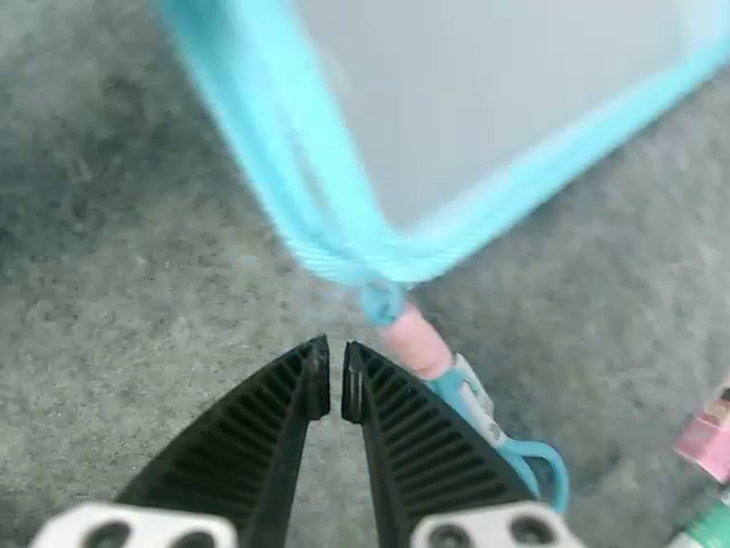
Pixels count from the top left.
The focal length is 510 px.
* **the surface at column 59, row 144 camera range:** 18.5 cm
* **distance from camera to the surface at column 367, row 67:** 19.9 cm
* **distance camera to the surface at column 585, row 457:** 22.2 cm
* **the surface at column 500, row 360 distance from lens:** 21.5 cm
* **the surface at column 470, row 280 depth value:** 21.1 cm
